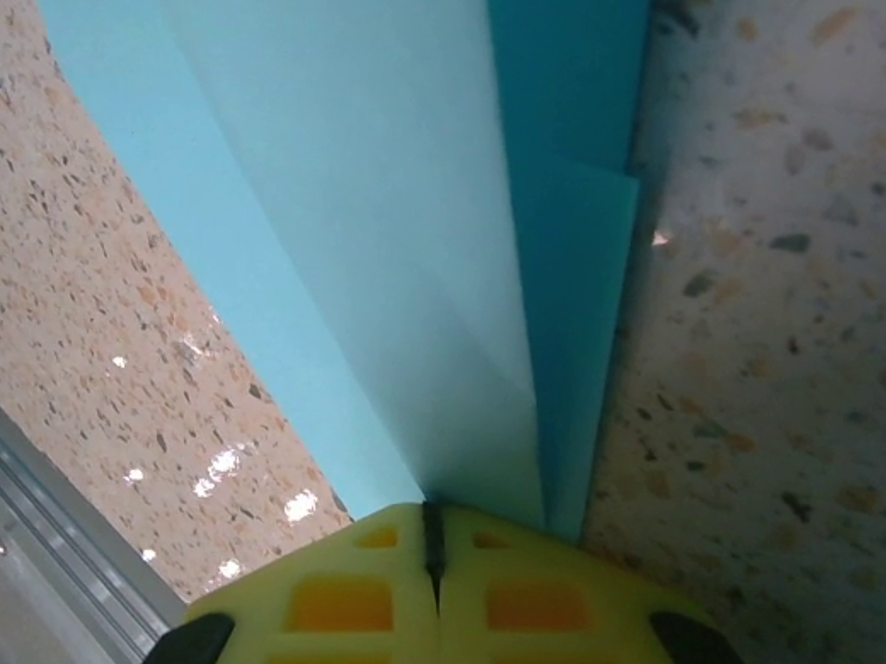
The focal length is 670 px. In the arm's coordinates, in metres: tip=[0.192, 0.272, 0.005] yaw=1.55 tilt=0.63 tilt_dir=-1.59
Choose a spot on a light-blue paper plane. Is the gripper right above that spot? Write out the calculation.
Light-blue paper plane: at (358, 85)
Where the gripper would land: (447, 534)
Offset right in the picture: about -0.008 m
Offset up in the picture: about 0.061 m
Picture right, in the arm's axes = (cos(yaw), sin(yaw)) = (cos(1.55), sin(1.55)) = (0.021, 1.000)
Picture up, in the arm's axes = (-sin(yaw), cos(yaw)) = (-1.000, 0.021)
Move = offset right * picture right + offset up * picture up = -0.008 * (0.021, 1.000) + 0.061 * (-1.000, 0.021) = (-0.061, -0.007) m
Target = tip + move = (0.192, 0.272) + (-0.061, -0.007) = (0.131, 0.265) m
Length of the move = sqrt((-0.061)^2 + (-0.007)^2) = 0.061 m
Lined up (within 0.02 m)? 0.061 >= 0.02, so no
